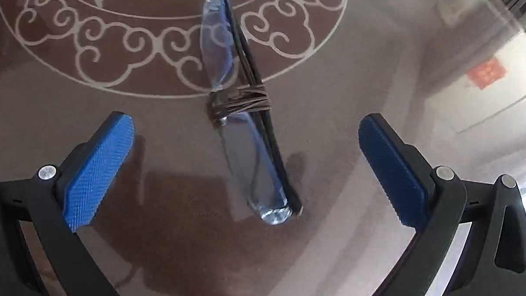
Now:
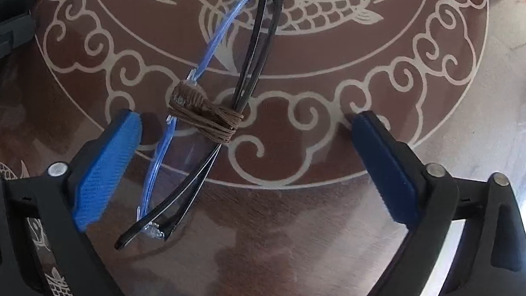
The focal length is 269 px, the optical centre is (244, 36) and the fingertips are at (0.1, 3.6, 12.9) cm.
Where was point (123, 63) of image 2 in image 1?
out of view
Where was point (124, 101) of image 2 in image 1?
[31, 14]
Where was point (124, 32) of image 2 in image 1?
out of view
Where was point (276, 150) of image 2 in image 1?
[107, 60]
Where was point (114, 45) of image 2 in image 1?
out of view
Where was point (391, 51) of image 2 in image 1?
[218, 17]
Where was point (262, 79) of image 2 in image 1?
[116, 14]
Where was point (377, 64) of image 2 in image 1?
[202, 22]
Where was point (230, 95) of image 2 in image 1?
[92, 19]
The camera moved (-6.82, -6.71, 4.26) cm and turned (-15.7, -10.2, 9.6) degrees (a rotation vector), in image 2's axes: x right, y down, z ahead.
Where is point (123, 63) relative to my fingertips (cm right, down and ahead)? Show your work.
Same point in image 1: out of view, so can't triangulate
Estimated depth ~ 12.7 cm
Right of the camera ~ -6.2 cm
Down from the camera ~ 1.4 cm
From the fingertips = (right, down, depth) - fingertips = (-6.2, 1.4, 12.7) - (0.1, 3.6, 12.9) = (-6.3, -2.2, -0.2) cm
Would the fingertips close on that exact spot? no
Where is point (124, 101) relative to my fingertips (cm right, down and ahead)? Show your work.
Same point in image 1: (31, 14)
Lens distortion: noticeable, but triangulation still works here
Without the rotation = (31, 14) rotated by (15.7, 10.2, -9.6) degrees = (87, -26)
Parallax in y = -26 - 101 = -127 px
Pixels from centre = -26 - 36 = -62 px
Depth = (focal length * move down - pixels from centre * move ahead) / parallax = (269 * (-6.71) - (-62) * 4.26) / (-127) = (-1804.99 - (-264.12)) / (-127) = -1540.87 / (-127) = 12.1 cm
Right of the camera ~ -5.9 cm
Down from the camera ~ 3.2 cm
From the fingertips = (right, down, depth) - fingertips = (-5.9, 3.2, 12.1) - (0.1, 3.6, 12.9) = (-6.0, -0.4, -0.8) cm
Would the fingertips close on that exact spot? no
